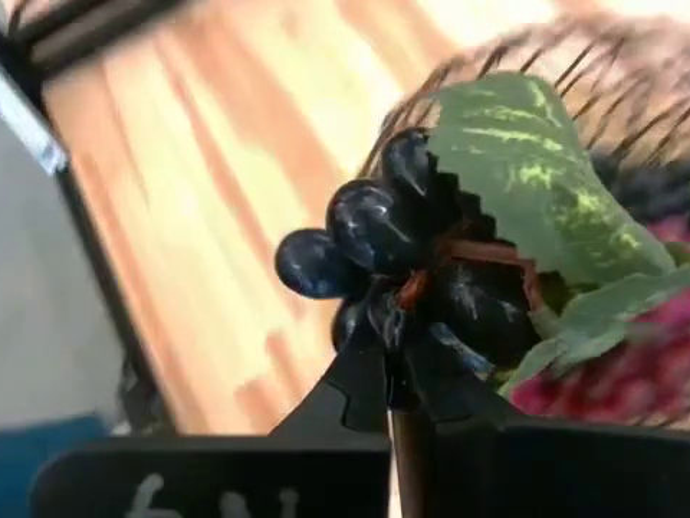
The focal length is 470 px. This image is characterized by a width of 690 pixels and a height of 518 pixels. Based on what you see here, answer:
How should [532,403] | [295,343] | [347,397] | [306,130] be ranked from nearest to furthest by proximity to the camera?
[347,397] < [532,403] < [295,343] < [306,130]

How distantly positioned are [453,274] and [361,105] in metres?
0.381

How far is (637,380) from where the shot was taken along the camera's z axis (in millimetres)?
301

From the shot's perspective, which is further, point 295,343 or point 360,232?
point 295,343

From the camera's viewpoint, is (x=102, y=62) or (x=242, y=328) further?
(x=102, y=62)

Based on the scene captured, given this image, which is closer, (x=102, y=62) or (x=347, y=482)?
(x=347, y=482)

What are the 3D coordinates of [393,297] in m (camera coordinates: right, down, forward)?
(0.010, 0.008, 0.103)

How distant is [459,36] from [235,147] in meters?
0.246

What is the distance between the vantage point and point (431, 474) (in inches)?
2.56

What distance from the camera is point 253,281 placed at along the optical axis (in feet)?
1.360

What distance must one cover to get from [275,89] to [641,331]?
0.377m

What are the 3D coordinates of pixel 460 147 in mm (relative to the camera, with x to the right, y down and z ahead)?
(24, -23, 96)

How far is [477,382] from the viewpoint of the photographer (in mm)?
74

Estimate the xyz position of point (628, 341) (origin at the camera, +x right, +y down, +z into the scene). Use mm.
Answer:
(182, 53, 301)

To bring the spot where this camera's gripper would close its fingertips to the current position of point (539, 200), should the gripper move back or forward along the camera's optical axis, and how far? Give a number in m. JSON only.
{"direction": "back", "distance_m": 0.021}

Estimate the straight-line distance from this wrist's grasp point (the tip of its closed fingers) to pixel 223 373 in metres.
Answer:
0.317

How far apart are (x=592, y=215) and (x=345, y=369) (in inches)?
2.06

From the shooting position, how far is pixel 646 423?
1.019 feet

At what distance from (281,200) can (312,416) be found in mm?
383

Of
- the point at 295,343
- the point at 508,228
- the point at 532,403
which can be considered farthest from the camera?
the point at 295,343

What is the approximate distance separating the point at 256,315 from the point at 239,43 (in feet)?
0.957

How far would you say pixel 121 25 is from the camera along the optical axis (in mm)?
506

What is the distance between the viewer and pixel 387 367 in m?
0.085

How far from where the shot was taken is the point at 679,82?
35.4cm

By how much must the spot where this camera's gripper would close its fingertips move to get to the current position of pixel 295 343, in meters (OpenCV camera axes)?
(-0.050, 0.052, 0.286)

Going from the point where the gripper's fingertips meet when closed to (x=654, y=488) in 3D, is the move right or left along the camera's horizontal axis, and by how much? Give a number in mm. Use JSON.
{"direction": "right", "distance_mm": 17}

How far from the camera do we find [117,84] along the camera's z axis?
49.5 centimetres
